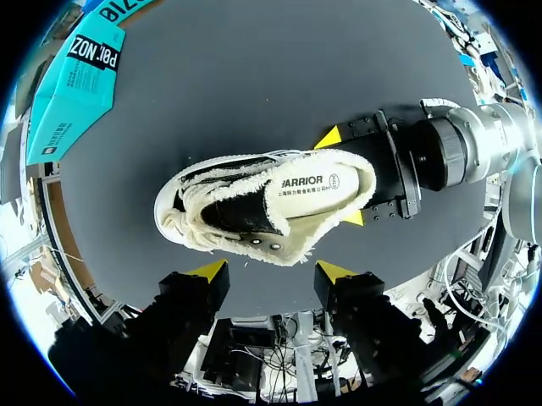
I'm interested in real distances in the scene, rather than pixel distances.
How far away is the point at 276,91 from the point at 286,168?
0.130 metres

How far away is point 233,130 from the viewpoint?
20.8 centimetres

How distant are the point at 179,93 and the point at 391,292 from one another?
1802 mm

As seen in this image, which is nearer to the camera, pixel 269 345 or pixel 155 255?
pixel 155 255

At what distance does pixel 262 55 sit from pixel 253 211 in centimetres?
21.1

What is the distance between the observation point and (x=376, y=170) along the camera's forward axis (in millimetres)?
207

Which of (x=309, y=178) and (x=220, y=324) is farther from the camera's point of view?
(x=220, y=324)

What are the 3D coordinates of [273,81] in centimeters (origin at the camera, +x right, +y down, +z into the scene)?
(0.1, -15.0, 19.3)

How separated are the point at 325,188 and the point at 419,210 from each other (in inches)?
4.72

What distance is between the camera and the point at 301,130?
20.6 cm

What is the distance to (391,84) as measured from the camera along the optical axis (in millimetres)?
184

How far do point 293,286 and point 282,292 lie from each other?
2.1 cm

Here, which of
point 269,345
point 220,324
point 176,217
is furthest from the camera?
point 220,324

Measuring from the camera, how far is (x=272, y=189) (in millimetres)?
124

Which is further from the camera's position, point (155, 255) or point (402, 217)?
point (155, 255)

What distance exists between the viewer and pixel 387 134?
6.65 inches

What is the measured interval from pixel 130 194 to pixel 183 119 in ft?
0.503

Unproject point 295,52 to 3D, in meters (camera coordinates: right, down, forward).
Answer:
(0.032, -0.201, 0.182)

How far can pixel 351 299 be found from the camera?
0.215 feet

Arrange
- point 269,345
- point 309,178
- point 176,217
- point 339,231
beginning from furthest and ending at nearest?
point 269,345
point 339,231
point 309,178
point 176,217

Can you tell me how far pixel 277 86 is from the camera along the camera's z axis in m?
0.195

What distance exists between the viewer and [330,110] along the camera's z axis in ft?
0.652

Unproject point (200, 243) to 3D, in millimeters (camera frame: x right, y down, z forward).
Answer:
(-70, 43, 159)
